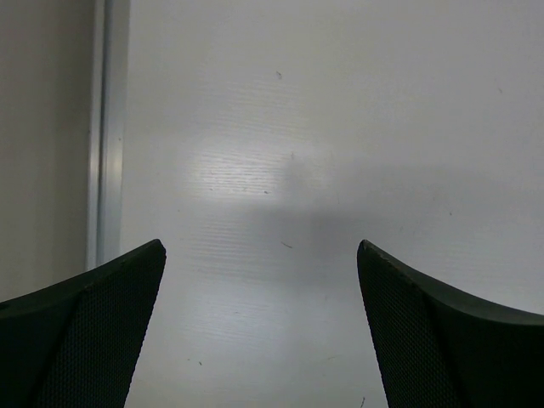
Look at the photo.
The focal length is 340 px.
[INFO] the spot at pixel (450,52) depth estimate: 32 cm
[INFO] the thin grey metal rail located at (103,127) distance to camera: 35 cm
[INFO] lens-to-spot at pixel (378,41) distance: 32 cm
[INFO] the spot at pixel (297,99) observed depth: 33 cm
[INFO] depth reading for the spot at pixel (169,58): 33 cm
[INFO] camera-to-spot at pixel (535,165) distance: 32 cm
